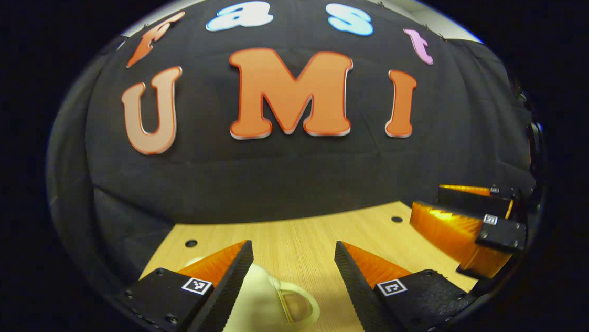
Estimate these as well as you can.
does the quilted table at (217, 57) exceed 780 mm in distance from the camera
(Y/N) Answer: I can't see the quilted table here.
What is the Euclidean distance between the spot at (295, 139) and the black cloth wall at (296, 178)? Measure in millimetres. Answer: Somewhere around 146 mm.
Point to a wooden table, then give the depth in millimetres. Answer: (296, 243), 491 mm
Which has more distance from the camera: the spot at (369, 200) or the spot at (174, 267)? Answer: Farther: the spot at (369, 200)
